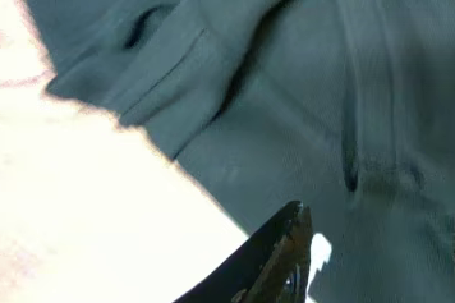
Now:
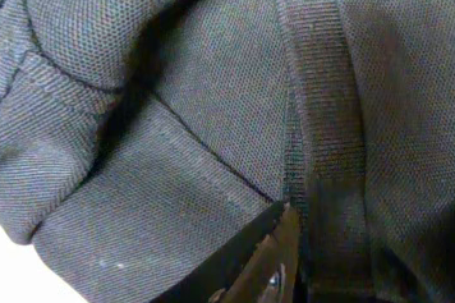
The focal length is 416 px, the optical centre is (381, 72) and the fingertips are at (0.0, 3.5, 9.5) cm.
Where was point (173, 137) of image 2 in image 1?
[271, 92]
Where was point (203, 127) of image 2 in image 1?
[290, 87]
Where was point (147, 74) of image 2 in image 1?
[253, 50]
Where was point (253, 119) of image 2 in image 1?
[323, 82]
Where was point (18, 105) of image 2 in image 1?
[194, 60]
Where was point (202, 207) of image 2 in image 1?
[290, 136]
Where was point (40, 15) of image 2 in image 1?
[208, 9]
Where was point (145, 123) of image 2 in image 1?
[252, 83]
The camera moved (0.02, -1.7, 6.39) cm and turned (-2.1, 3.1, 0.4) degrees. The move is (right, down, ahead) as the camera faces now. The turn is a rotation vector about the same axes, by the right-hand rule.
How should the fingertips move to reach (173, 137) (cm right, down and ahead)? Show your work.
Match in image 1: (271, 92)
Lens distortion: small
Without the rotation = (271, 92) rotated by (2.1, -3.1, -0.4) degrees = (247, 78)
Disparity in x = 247 - 173 = 74 px
Pixels from centre = 247 - 381 = -134 px
Depth = (focal length × move right - pixels from centre × move ahead) / disparity = (416 × 0.02 - (-134) × 6.39) / 74 = (8.32 - (-856.26)) / 74 = 864.58 / 74 = 11.7 cm
Right of the camera = (x - centre x) × depth / focal length = (173 - 381) × 11.7 / 416 = -5.8 cm
Down from the camera = (y - centre y) × depth / focal length = (137 - 72) × 11.7 / 416 = 1.8 cm
From the fingertips = (right, down, depth) - fingertips = (-5.8, 1.8, 11.7) - (0.0, 3.5, 9.5) = (-5.8, -1.7, 2.2) cm
If I closed now, would that point be between the fingertips? no
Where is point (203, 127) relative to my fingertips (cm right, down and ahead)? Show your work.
Match in image 1: (290, 87)
Lens distortion: small
Without the rotation = (290, 87) rotated by (2.1, -3.1, -0.4) degrees = (266, 73)
Disparity in x = 266 - 203 = 63 px
Pixels from centre = 266 - 381 = -115 px
Depth = (focal length × move right - pixels from centre × move ahead) / disparity = (416 × 0.02 - (-115) × 6.39) / 63 = (8.32 - (-734.85)) / 63 = 743.17 / 63 = 11.8 cm
Right of the camera = (x - centre x) × depth / focal length = (203 - 381) × 11.8 / 416 = -5.0 cm
Down from the camera = (y - centre y) × depth / focal length = (127 - 72) × 11.8 / 416 = 1.6 cm
From the fingertips = (right, down, depth) - fingertips = (-5.0, 1.6, 11.8) - (0.0, 3.5, 9.5) = (-5.0, -1.9, 2.3) cm
If I closed now, would that point be between the fingertips? no
